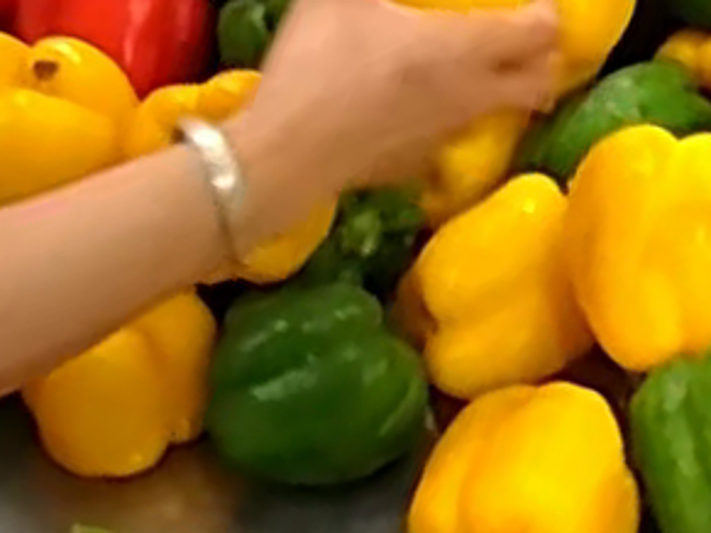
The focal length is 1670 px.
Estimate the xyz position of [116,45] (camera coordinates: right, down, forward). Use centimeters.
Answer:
(-11.5, -10.6, 80.3)

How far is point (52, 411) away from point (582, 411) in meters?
0.232

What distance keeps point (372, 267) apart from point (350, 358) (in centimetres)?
11.2

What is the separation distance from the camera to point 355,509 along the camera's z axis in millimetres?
790

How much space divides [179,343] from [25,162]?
0.346ft

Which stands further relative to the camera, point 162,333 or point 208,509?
point 208,509

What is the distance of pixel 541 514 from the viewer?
25.94 inches

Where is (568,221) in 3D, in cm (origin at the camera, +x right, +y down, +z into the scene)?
(9.7, -2.0, 76.5)

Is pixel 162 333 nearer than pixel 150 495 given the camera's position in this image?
Yes

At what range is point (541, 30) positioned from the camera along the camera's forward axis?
2.122 feet

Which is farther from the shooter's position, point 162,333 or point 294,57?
point 162,333

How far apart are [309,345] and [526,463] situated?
0.377 ft

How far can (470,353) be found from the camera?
77.4 cm

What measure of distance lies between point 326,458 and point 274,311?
2.77 inches

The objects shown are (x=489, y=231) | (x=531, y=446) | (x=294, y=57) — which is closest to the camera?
(x=294, y=57)

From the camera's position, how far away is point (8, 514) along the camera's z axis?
82.4 centimetres

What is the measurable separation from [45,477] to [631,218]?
0.320 metres

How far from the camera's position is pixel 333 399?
2.425ft

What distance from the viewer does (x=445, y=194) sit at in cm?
83.1

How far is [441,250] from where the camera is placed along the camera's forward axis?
0.784m

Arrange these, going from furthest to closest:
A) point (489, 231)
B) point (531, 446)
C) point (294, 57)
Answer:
point (489, 231), point (531, 446), point (294, 57)

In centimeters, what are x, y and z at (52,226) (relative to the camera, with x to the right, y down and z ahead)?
(-10.1, -1.3, 55.6)

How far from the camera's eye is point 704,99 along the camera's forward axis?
0.817 metres
